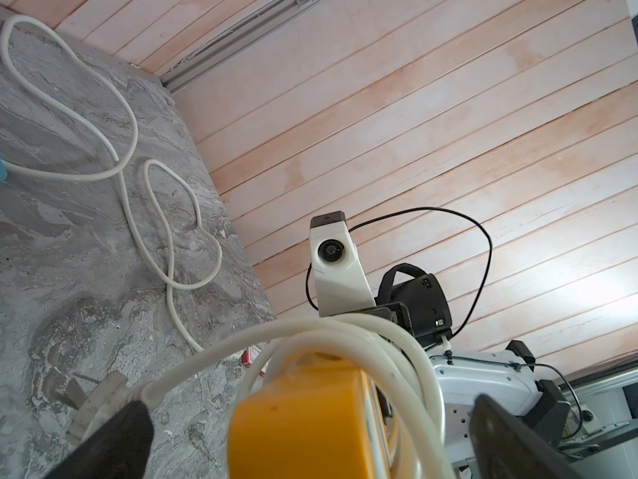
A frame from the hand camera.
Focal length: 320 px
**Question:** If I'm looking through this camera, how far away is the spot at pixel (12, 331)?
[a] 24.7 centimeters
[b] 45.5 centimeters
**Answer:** a

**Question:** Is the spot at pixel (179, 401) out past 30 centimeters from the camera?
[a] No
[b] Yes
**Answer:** b

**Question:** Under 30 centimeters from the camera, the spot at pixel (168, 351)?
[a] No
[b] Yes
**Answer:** a

